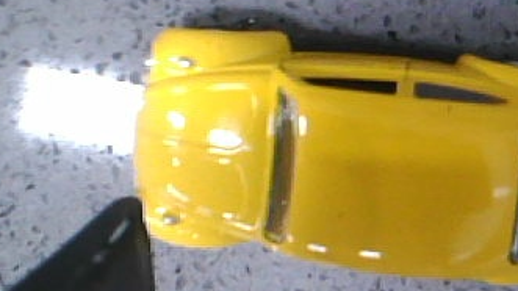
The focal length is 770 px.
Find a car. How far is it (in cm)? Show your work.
Location: (373, 163)
Endpoints: (362, 267), (388, 56)
Size in pixels = sqrt((388 - 362)^2 + (267 - 56)^2) = 213 px
Actual size: about 4.2 cm
Distance = focal length * actual size / size in pixels = 770 * 4.2 / 213 = 15.2 cm
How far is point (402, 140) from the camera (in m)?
0.15
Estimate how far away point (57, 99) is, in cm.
18.4
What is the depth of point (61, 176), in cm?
18.5
